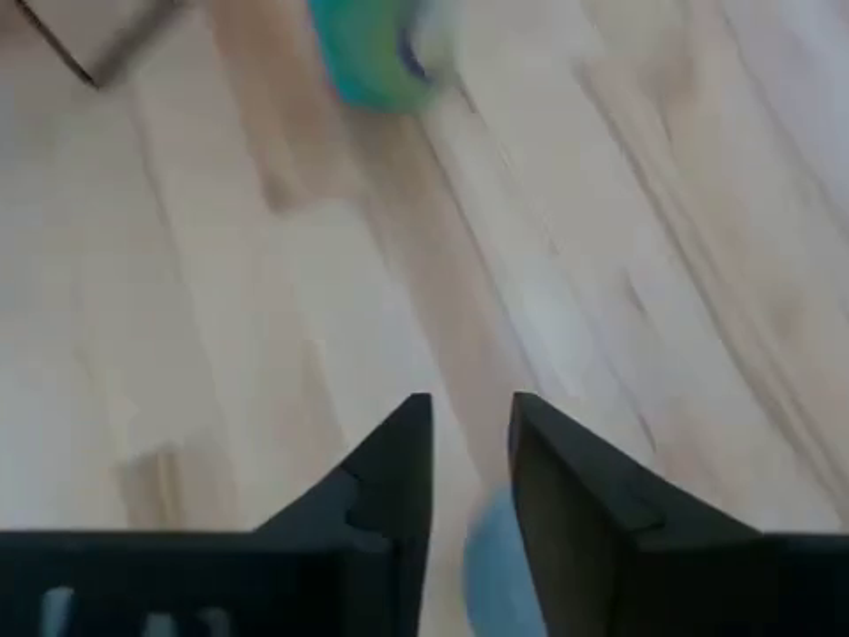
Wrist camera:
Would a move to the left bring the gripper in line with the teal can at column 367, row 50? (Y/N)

Y

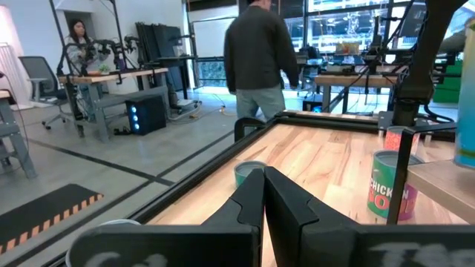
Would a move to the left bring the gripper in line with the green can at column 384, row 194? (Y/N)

N

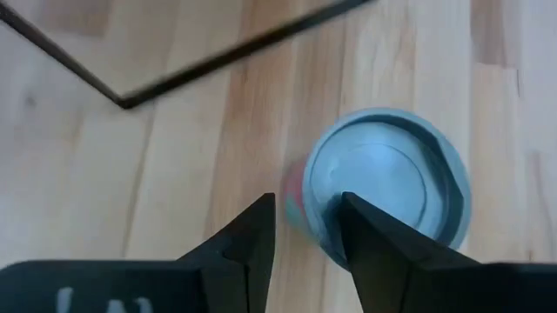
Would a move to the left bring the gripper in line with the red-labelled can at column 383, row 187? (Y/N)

N

